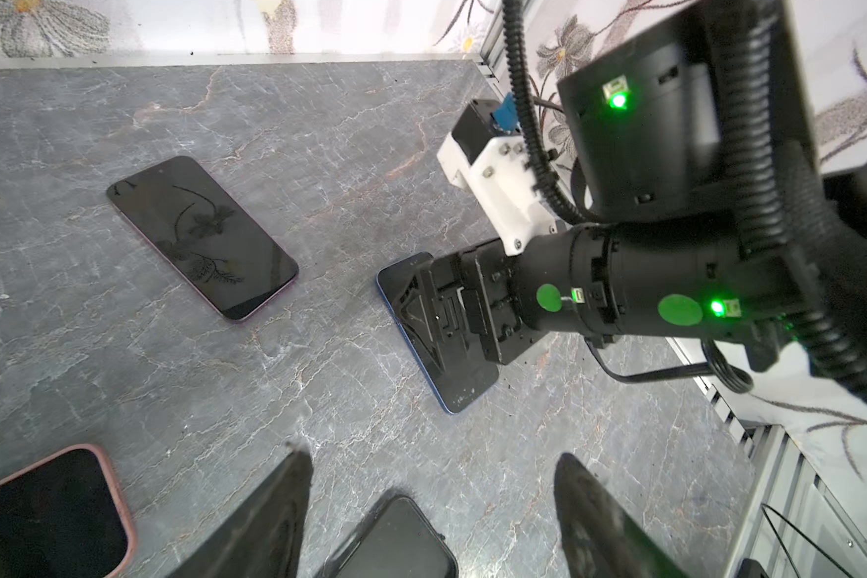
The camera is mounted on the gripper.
1. Which way should the gripper move sideways to back away from the purple-edged phone, right or left, from the camera's view?
right
2. Which side of the purple-edged phone do I nudge, right or left, so it ends up farther from the middle of the image?
right
